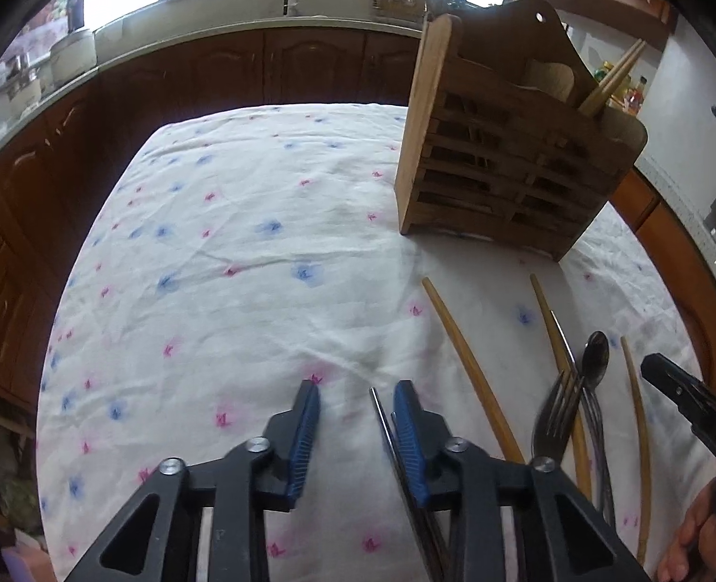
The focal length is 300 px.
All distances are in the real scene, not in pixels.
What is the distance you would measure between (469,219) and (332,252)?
8.9cm

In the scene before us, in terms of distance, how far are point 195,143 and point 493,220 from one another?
0.281 m

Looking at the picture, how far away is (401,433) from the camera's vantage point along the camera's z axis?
0.331 feet

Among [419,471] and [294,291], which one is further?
[294,291]

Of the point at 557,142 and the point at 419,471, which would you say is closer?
the point at 419,471

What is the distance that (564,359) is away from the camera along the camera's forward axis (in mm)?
143

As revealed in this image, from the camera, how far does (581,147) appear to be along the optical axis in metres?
0.118

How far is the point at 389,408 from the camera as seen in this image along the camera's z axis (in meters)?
0.120

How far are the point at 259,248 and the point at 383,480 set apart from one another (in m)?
0.136

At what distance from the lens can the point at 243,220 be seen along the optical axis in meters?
0.177

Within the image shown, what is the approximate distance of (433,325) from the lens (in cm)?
14.7

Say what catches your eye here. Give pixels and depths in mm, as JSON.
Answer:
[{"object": "metal chopsticks", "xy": [382, 421], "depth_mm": 116}]

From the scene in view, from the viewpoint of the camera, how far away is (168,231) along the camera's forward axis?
167mm

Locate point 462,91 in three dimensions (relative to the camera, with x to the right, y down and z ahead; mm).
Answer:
(48, -94, 109)

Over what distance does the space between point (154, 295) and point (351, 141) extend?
8.34 inches

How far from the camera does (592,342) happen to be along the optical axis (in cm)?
13.6

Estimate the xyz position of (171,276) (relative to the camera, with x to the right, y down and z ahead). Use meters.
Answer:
(-0.107, -0.011, 0.147)

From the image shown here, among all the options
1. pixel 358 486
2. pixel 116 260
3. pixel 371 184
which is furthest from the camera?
pixel 371 184
